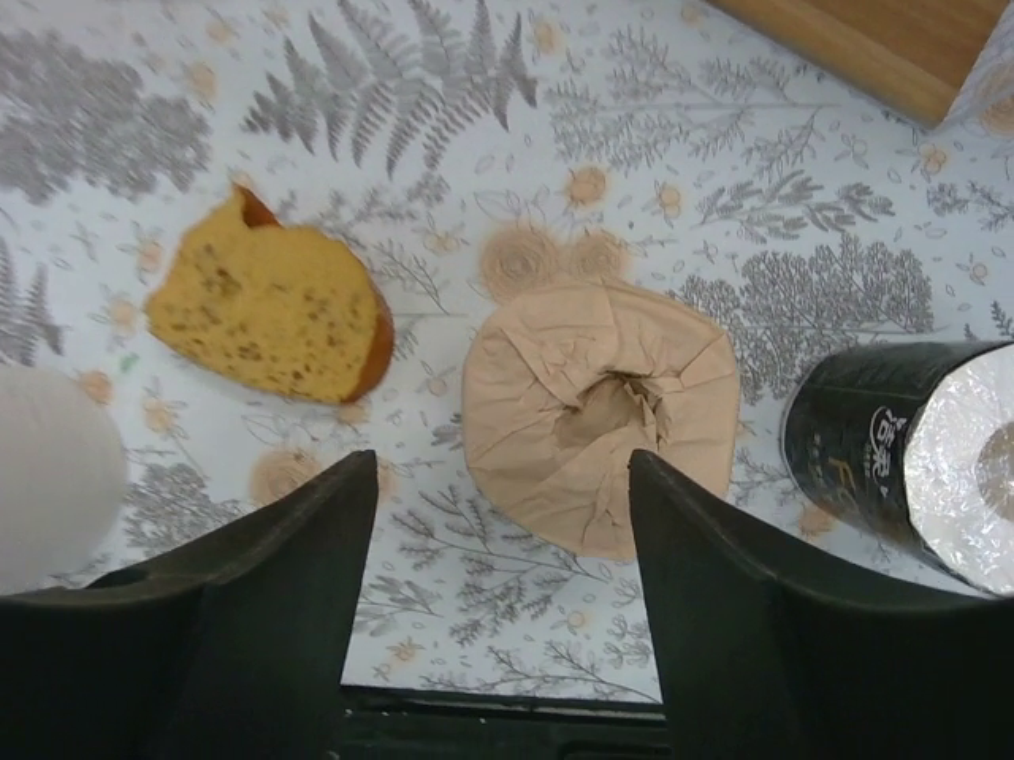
- If you kept only the pixel columns with index above width / 2, would the white roll at x=60, y=450 still be visible?
- no
- In a coordinate system for this image where y increases upward, would the bread slice at x=265, y=301 get a higher y value than the white roll at x=60, y=450?
- yes
